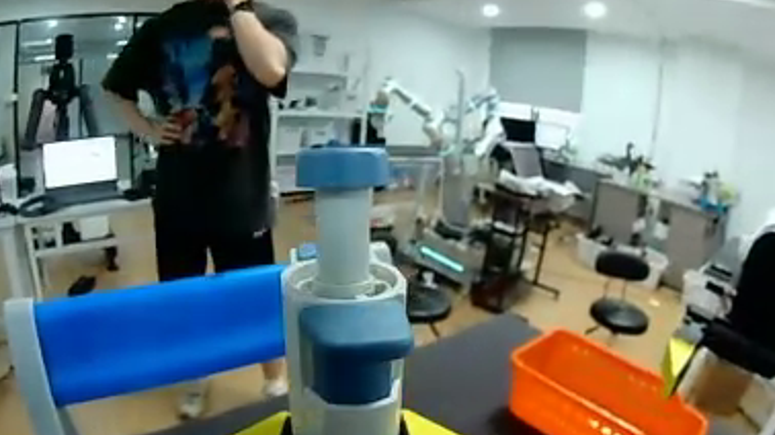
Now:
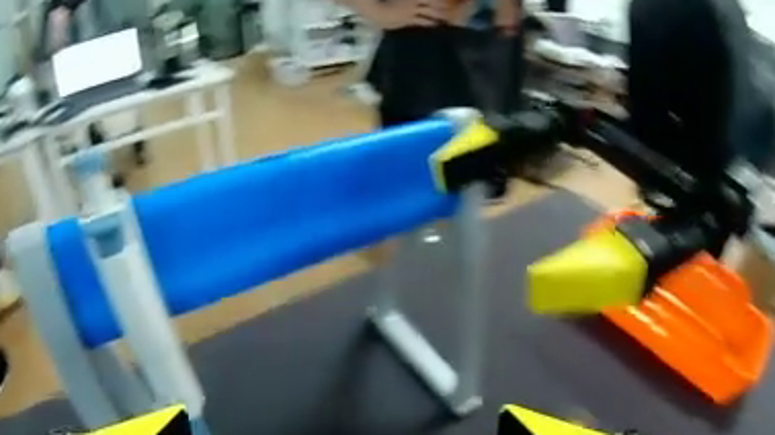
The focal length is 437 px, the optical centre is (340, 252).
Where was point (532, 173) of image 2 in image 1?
[492, 301]
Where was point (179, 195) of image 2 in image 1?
[138, 298]
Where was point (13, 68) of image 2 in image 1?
[0, 149]
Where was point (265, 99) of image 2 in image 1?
hidden
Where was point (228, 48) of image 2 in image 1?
hidden
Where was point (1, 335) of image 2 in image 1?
out of view
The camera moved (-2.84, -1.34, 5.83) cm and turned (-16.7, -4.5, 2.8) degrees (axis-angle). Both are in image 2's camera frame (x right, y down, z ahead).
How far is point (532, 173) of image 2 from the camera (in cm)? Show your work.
Same point in image 1: (492, 301)
Lens distortion: too large to triangulate
Depth by eye: about 244.9 cm
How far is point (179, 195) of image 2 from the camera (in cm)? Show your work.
Same point in image 1: (138, 298)
Lens distortion: too large to triangulate
Depth by eye: about 21.4 cm
